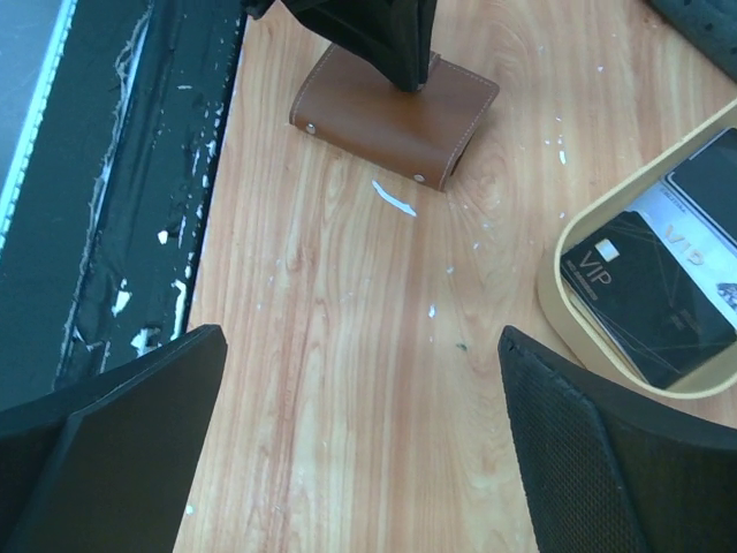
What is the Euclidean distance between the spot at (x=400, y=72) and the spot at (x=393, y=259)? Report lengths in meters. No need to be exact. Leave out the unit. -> 0.10
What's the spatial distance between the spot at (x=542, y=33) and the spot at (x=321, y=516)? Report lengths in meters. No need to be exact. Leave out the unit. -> 0.32
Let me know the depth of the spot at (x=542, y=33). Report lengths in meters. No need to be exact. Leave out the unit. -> 0.32
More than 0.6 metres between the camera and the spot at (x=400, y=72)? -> no
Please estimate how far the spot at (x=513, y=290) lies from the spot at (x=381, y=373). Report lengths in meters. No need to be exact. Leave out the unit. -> 0.09
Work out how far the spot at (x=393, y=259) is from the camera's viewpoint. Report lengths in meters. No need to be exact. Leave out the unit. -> 0.29
